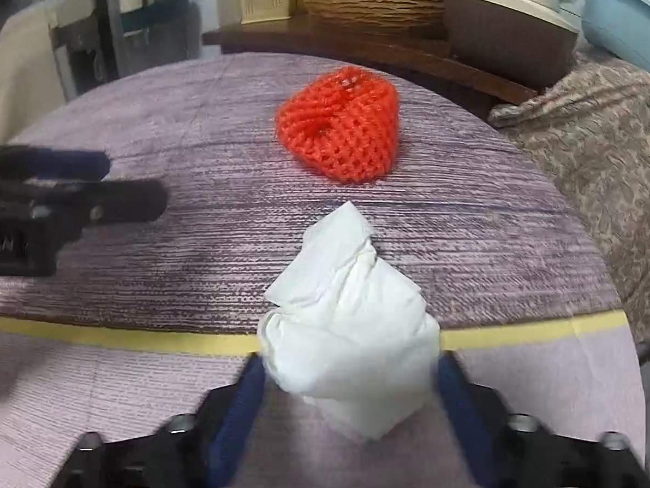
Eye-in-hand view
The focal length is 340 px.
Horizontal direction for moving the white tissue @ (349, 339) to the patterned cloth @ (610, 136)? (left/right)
right
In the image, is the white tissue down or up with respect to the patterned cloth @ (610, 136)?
down
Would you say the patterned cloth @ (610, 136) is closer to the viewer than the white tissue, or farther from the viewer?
farther
